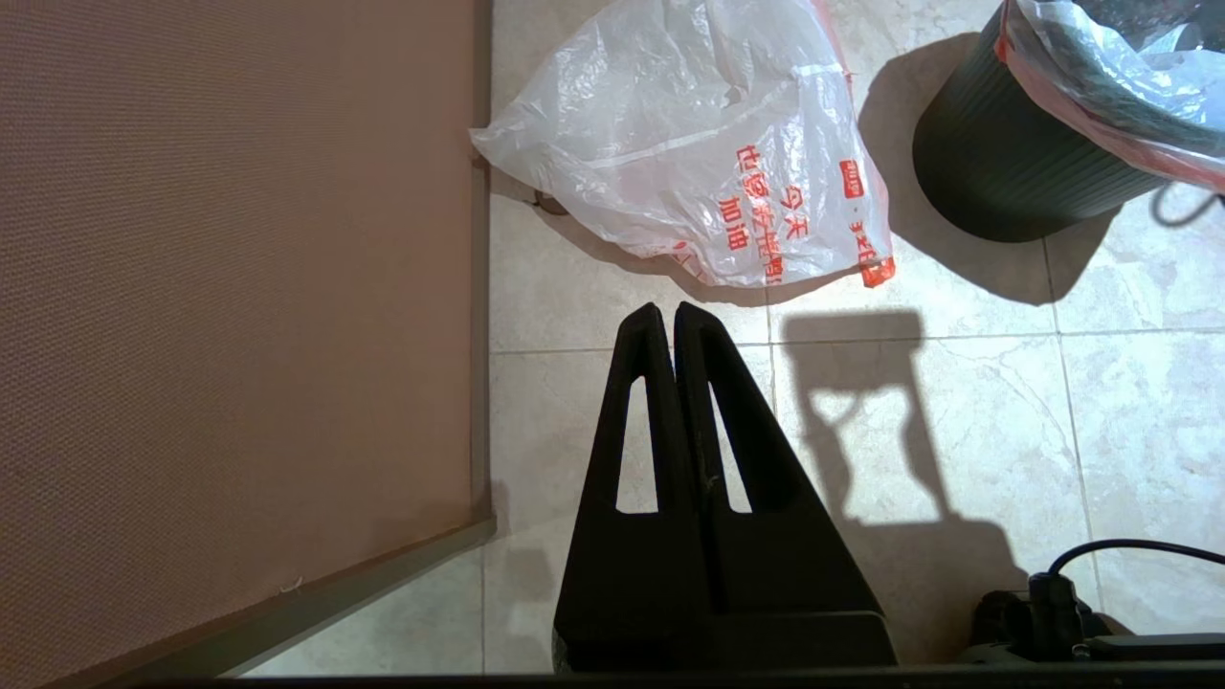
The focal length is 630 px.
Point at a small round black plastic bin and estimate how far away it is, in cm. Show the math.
Pixel: (1005, 177)
Opposite edges: (942, 85), (1077, 222)
Span in pixels = √((1077 − 942)² + (222 − 85)²) = 192 px
Actual span ≈ 18.4 cm
Depth = focal length × actual span / span in pixels = 630 × 18.4 / 192 = 60.4 cm
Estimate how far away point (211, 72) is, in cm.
28.9
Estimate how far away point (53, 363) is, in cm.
21.9
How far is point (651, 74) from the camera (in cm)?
66.8
